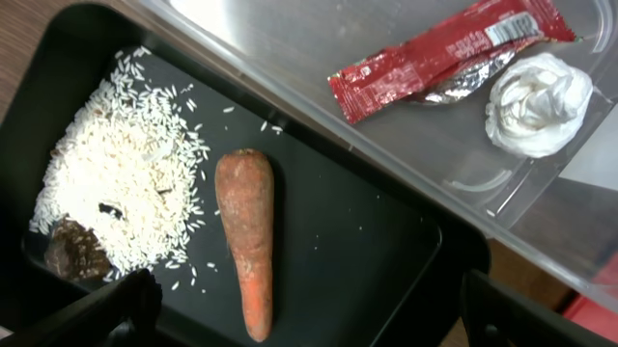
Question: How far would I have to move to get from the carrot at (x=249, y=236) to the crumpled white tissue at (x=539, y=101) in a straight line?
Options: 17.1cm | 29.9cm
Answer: 17.1cm

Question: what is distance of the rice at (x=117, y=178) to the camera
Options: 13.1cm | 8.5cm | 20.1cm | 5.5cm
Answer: 20.1cm

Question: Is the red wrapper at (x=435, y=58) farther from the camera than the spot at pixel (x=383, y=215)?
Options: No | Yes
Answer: No

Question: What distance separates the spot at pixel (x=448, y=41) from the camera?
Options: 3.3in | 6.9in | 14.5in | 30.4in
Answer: 6.9in

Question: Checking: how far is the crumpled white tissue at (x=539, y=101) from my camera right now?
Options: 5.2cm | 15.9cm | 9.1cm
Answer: 15.9cm

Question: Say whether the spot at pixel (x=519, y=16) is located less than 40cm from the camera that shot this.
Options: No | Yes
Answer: Yes

